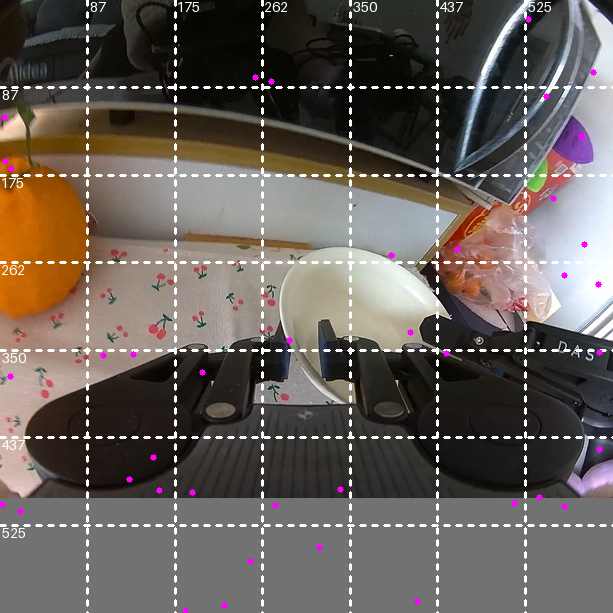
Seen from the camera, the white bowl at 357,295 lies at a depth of 20 centimetres.
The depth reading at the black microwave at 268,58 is 12 centimetres.
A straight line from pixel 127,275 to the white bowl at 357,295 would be 17 centimetres long.
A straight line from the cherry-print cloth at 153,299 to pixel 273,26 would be 18 centimetres long.
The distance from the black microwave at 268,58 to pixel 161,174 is 12 centimetres.
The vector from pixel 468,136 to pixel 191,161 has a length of 21 centimetres.
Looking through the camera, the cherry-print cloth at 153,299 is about 18 centimetres away.
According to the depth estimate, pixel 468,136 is 18 centimetres from the camera.
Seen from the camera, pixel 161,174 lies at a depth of 19 centimetres.
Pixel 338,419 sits 6 centimetres from the camera.
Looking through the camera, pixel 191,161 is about 19 centimetres away.
